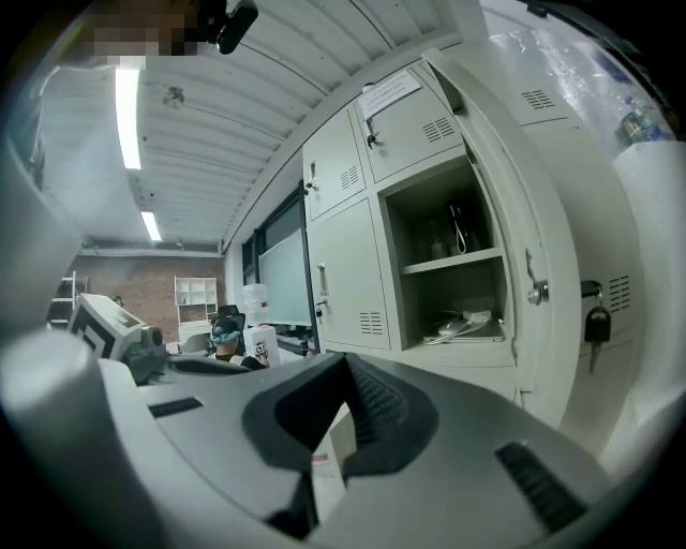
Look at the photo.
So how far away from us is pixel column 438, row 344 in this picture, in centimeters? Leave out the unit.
36.0

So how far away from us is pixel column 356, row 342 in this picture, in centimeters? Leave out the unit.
46.2

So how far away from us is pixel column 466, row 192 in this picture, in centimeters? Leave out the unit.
41.9

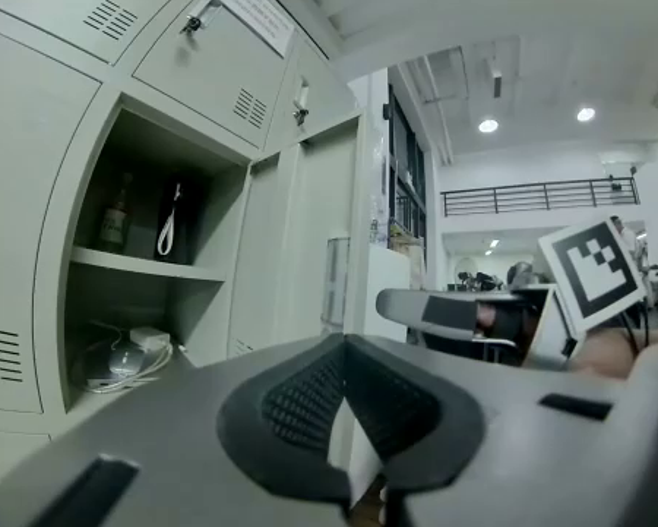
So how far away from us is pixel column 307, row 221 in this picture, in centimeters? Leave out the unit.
27.0

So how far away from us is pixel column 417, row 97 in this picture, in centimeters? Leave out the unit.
356.9

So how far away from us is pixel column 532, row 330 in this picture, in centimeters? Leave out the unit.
11.8

